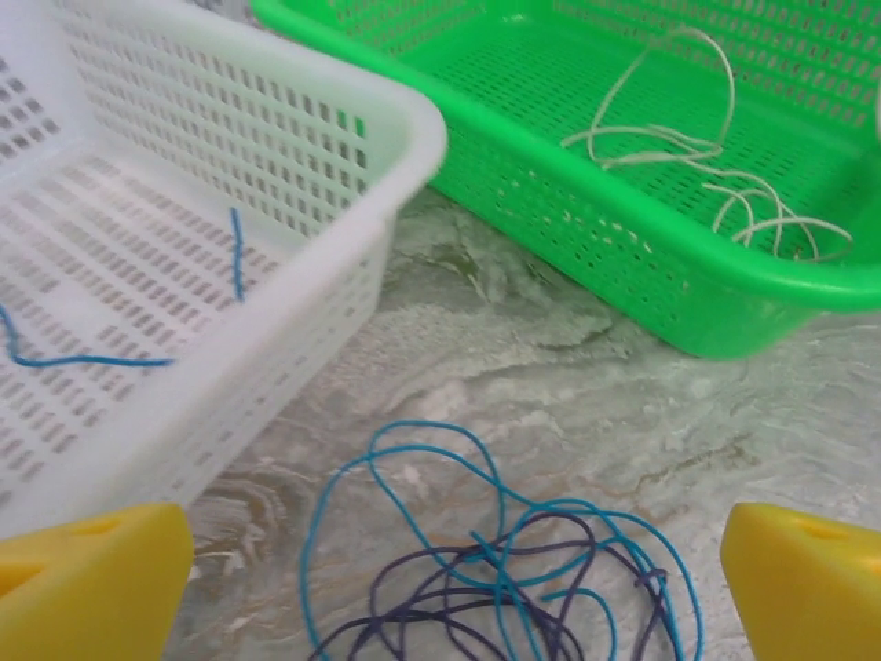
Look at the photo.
The white basket @ (154, 116) sits 33.0 cm from the gripper's fingertips.
The green basket @ (518, 72) sits 38.1 cm from the gripper's fingertips.
